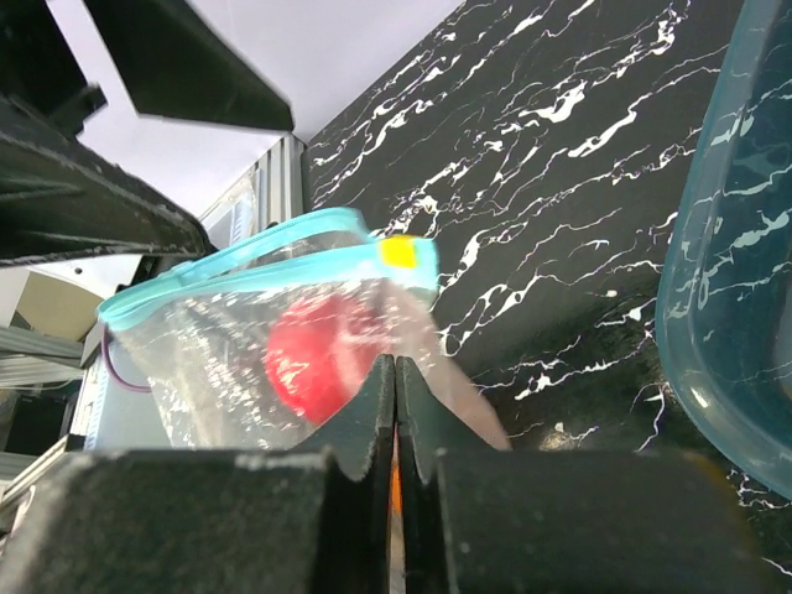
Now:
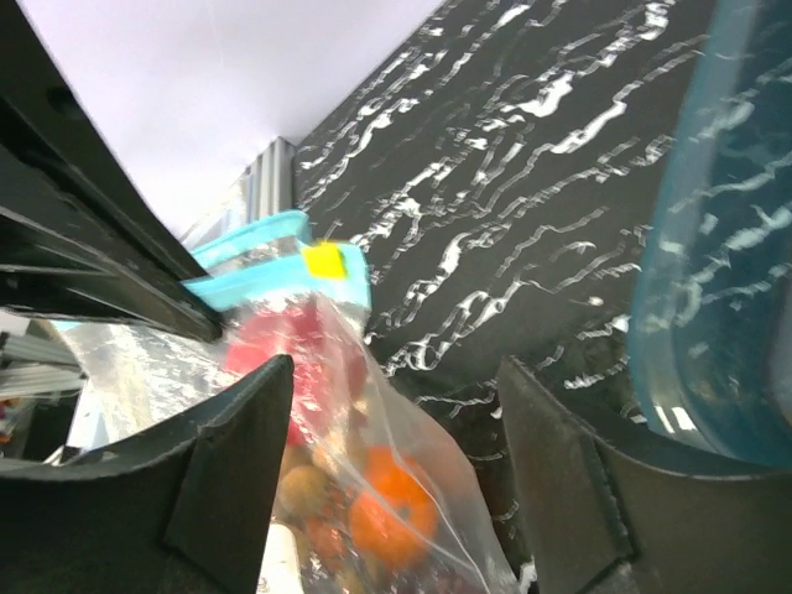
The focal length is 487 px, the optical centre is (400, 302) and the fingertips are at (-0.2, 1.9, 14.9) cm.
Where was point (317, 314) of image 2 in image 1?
[387, 299]
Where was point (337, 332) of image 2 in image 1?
[407, 315]
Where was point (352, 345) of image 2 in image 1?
[421, 327]
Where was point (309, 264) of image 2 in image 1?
[383, 253]
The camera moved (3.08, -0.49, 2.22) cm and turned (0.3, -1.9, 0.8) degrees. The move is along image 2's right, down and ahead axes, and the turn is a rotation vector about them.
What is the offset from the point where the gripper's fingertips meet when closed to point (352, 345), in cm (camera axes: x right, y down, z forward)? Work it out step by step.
Same point in image 1: (421, 327)
Lens distortion: small
Corrected for the turn = (421, 327) rotated by (-0.3, 1.9, -0.8) degrees = (438, 329)
Disparity in x = 438 - 352 = 86 px
Pixels from centre = 438 - 400 = 38 px
Depth = (focal length * move right - pixels from centre * move ahead) / disparity = (487 * 3.08 - 38 * 2.22) / 86 = (1499.96 - 84.36) / 86 = 1415.6 / 86 = 16.5 cm
Right of the camera = (x - centre x) * depth / focal length = (352 - 400) * 16.5 / 487 = -1.6 cm
Down from the camera = (y - centre y) * depth / focal length = (345 - 302) * 16.5 / 487 = 1.5 cm
From the fingertips = (right, down, depth) - fingertips = (-1.6, 1.5, 16.5) - (-0.2, 1.9, 14.9) = (-1.4, -0.4, 1.6) cm
Would closing now pinch that exact spot? maybe
